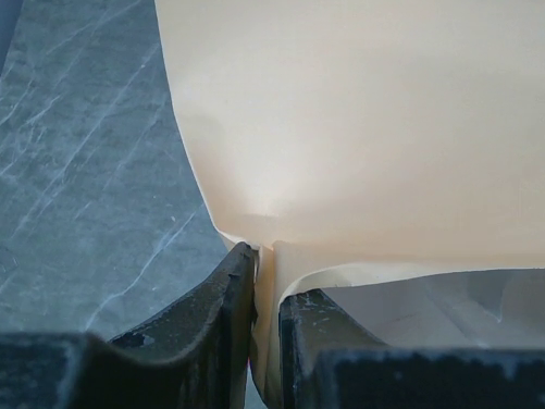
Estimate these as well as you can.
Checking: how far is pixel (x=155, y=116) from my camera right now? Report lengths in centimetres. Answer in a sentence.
The depth of pixel (x=155, y=116) is 35.6 cm.
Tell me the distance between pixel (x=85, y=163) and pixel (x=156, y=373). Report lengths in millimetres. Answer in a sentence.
The distance of pixel (x=85, y=163) from pixel (x=156, y=373) is about 359 mm.
